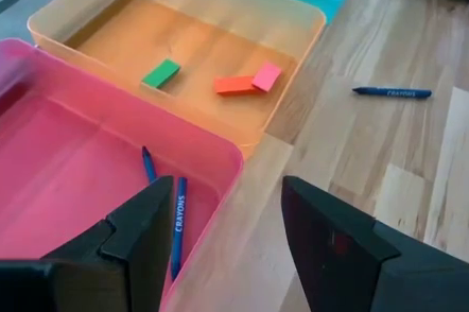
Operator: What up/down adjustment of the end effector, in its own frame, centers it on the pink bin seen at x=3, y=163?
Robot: It's 7.9cm down in the gripper's frame.
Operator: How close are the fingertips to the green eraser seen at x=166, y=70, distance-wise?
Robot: 28.6cm from the fingertips.
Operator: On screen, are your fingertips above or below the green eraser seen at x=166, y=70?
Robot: In the picture, the fingertips are below the green eraser seen at x=166, y=70.
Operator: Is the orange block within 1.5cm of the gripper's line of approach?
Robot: no
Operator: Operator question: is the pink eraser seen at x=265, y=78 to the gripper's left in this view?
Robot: no
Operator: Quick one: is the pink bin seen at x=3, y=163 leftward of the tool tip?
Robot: yes
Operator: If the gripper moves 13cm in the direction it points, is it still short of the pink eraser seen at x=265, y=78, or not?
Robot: yes
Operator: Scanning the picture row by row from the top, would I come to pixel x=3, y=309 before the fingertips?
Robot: No.
